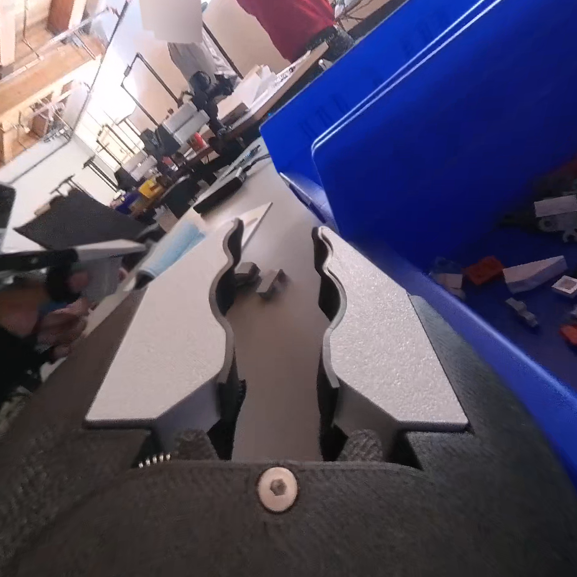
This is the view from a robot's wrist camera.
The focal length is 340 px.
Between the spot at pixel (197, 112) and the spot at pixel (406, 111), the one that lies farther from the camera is the spot at pixel (197, 112).
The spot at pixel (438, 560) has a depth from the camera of 4.8 centimeters.
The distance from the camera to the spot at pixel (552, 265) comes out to 15.6 centimeters.
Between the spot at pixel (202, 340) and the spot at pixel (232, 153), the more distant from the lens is the spot at pixel (232, 153).
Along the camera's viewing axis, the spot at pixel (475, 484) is 6.0 centimeters out.
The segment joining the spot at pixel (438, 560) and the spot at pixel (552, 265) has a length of 15.4 centimeters.
